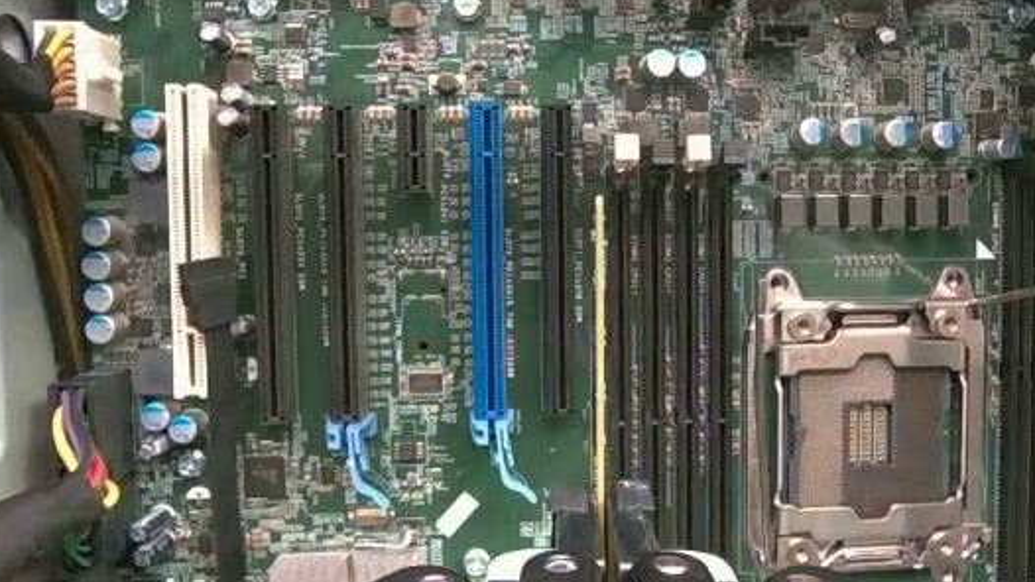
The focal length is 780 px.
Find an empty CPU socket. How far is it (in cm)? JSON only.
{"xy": [868, 419], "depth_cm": 24.1}
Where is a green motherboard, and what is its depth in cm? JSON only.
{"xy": [390, 75], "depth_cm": 22.8}
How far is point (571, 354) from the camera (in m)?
0.230
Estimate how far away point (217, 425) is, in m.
0.214
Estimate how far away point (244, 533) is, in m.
0.229
